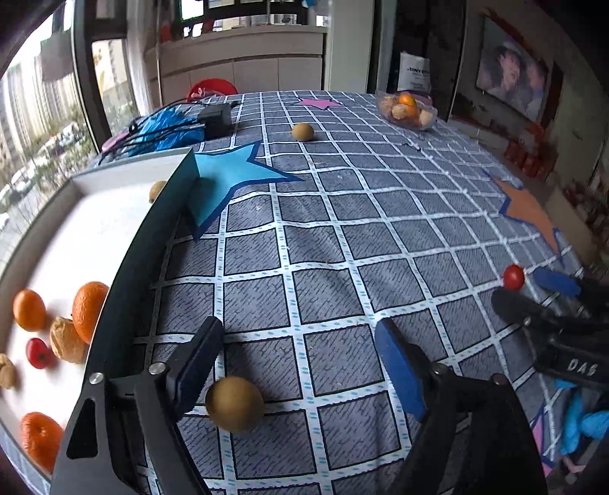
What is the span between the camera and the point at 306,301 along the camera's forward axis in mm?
130

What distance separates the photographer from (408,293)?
0.441 feet

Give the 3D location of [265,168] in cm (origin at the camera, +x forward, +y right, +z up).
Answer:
(22.1, -3.3, 9.2)

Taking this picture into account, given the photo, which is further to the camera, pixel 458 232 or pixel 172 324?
pixel 458 232

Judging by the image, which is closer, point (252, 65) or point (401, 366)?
point (401, 366)

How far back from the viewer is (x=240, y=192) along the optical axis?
19.4cm

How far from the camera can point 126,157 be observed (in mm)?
265

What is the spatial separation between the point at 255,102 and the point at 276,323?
1.552 ft

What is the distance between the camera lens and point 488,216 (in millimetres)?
190

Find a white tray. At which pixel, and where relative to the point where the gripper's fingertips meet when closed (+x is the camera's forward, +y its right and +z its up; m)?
(114, 175), offset (0.066, -0.214, 0.133)

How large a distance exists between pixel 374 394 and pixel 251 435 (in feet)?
0.205

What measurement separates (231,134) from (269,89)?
130.2 centimetres

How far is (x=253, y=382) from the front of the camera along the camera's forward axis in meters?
0.102

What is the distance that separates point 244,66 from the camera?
1055mm

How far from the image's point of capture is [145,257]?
129 millimetres

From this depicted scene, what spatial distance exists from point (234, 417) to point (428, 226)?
19.0cm

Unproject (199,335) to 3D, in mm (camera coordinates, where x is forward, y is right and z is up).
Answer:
(88, -42, -32)

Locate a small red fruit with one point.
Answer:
[38, 353]

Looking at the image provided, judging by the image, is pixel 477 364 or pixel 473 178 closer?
pixel 477 364

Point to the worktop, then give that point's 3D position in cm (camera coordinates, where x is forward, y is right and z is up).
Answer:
(381, 213), at (18.3, 6.8, 3.8)
